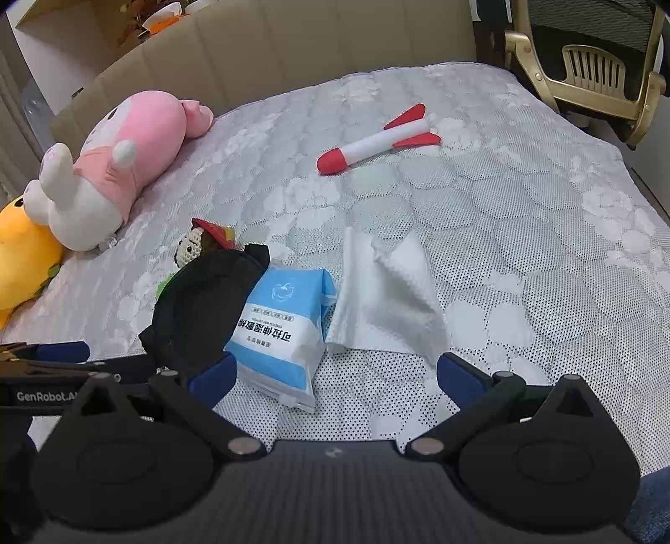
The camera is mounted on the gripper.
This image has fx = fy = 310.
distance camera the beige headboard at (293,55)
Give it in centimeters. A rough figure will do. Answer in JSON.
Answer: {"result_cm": 63}
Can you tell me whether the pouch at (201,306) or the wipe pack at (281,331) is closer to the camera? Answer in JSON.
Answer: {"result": "wipe pack"}
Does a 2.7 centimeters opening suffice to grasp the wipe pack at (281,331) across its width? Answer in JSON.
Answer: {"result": false}
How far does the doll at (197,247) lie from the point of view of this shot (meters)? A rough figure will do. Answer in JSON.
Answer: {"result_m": 0.29}
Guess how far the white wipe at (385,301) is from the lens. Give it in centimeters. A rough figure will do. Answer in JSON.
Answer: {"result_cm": 23}
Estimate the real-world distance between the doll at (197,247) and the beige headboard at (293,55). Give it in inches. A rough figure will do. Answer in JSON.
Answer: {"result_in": 26}
